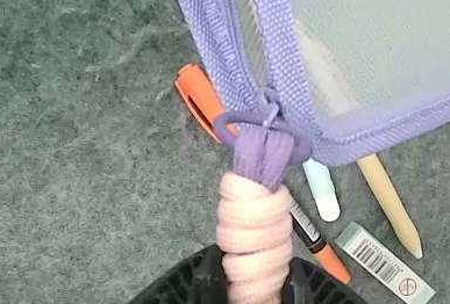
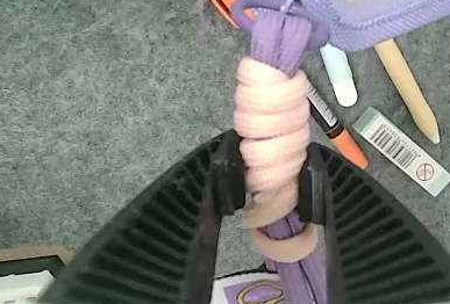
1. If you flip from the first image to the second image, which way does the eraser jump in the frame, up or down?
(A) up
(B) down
A
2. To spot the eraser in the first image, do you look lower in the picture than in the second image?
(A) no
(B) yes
B
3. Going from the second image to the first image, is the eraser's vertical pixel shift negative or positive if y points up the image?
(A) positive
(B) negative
B
